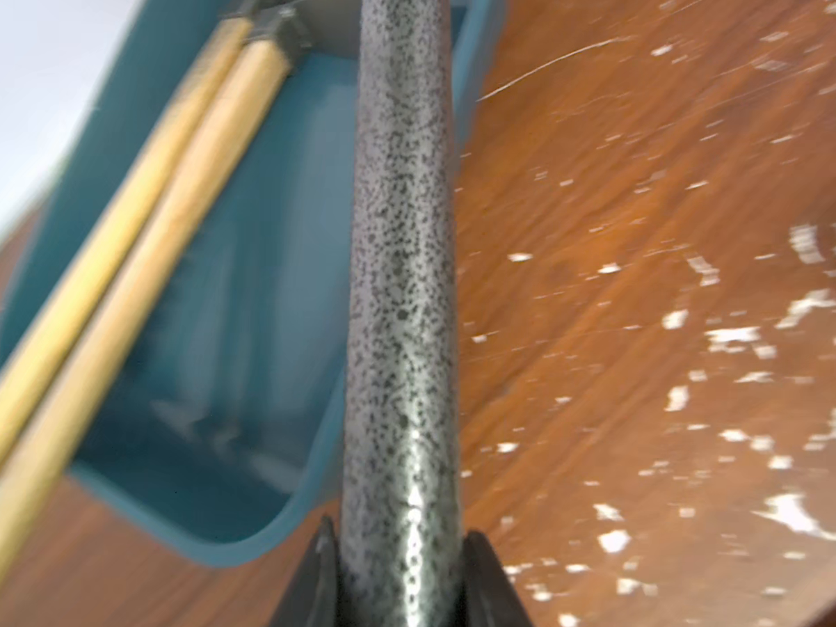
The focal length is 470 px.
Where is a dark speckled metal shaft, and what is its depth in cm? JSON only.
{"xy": [418, 566], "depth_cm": 6.7}
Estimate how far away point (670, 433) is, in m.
0.207
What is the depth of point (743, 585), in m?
0.184
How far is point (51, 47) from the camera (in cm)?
39.8
